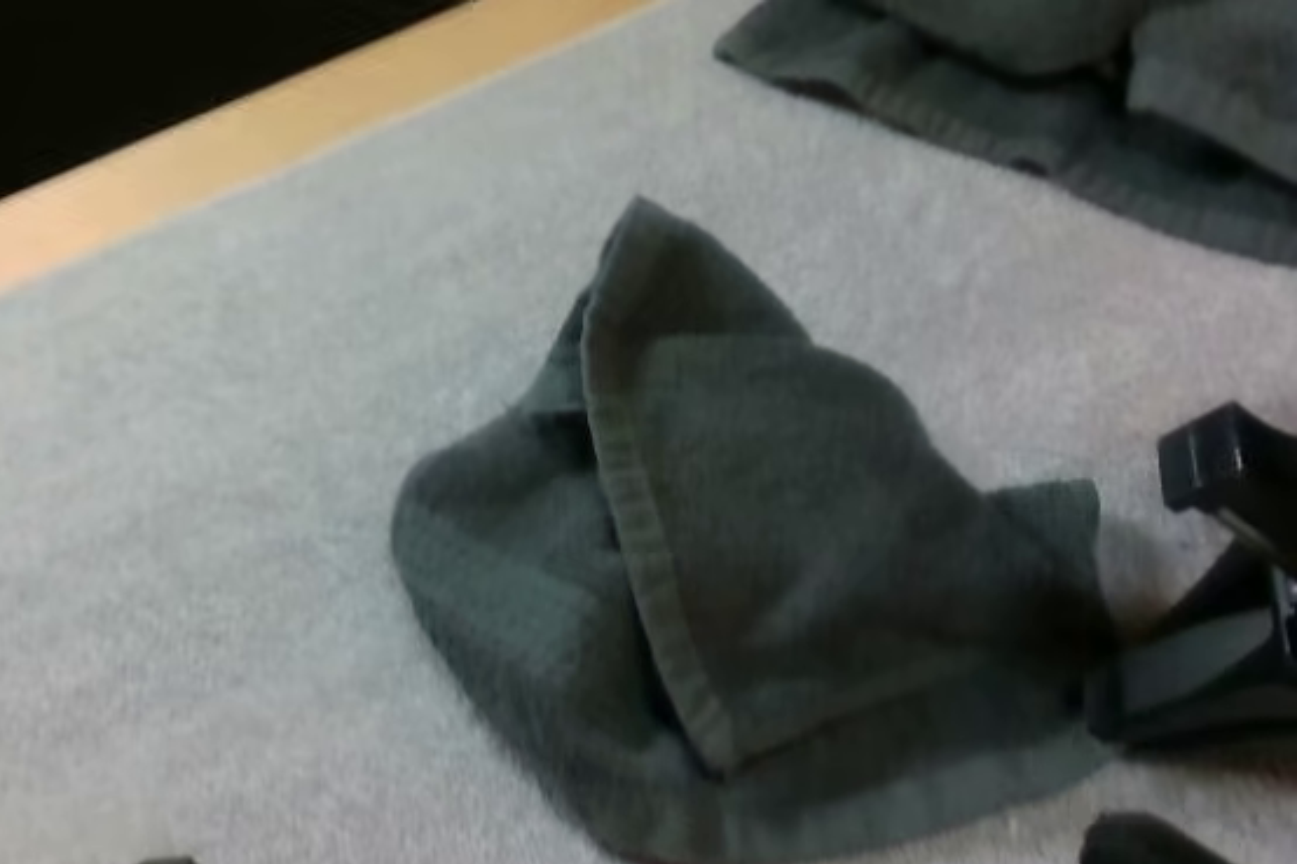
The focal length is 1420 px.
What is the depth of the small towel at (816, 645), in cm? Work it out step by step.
Actual size ≈ 19.6 cm
Edges: (485, 429), (1042, 793)
Size in pixels = √((1042 - 485)² + (793 - 429)²) = 665 px
Distance from the camera = focal length · actual size / size in pixels = 1420 · 19.6 / 665 = 41.9 cm
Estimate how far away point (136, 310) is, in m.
0.564
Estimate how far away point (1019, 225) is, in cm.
51.5
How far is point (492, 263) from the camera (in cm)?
54.7
